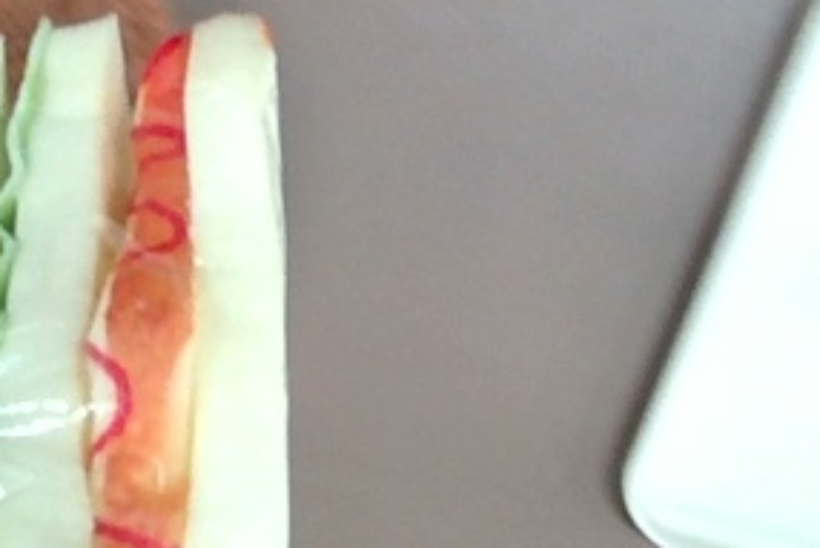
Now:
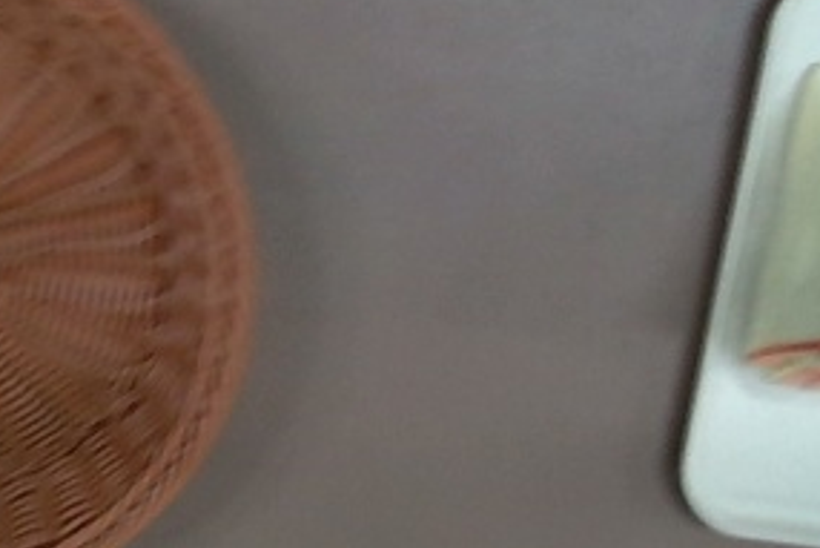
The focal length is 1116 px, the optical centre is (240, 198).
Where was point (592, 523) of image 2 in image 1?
[521, 513]
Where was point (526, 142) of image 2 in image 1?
[518, 108]
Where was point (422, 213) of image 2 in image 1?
[395, 168]
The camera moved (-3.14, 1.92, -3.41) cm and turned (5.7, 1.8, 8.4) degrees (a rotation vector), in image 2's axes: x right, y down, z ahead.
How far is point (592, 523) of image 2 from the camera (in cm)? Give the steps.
Same point in image 1: (521, 513)
Lens distortion: small
Without the rotation = (521, 513) rotated by (-5.7, -1.8, -8.4) degrees = (545, 590)
Parallax in y = 590 - 523 = 67 px
Pixels from centre = 590 - 198 = 392 px
Depth = (focal length × move down - pixels from centre × move ahead) / parallax = (1116 × 1.92 - 392 × (-3.41)) / 67 = (2142.72 - (-1336.72)) / 67 = 3479.44 / 67 = 51.9 cm
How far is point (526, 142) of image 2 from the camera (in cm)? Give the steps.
Same point in image 1: (518, 108)
Lens distortion: small
Without the rotation = (518, 108) rotated by (-5.7, -1.8, -8.4) degrees = (472, 182)
Parallax in x = 472 - 526 = -54 px
Pixels from centre = 472 - 240 = 232 px
Depth = (focal length × move right - pixels from centre × move ahead) / parallax = (1116 × (-3.14) - 232 × (-3.41)) / (-54) = (-3504.24 - (-791.12)) / (-54) = -2713.12 / (-54) = 50.2 cm
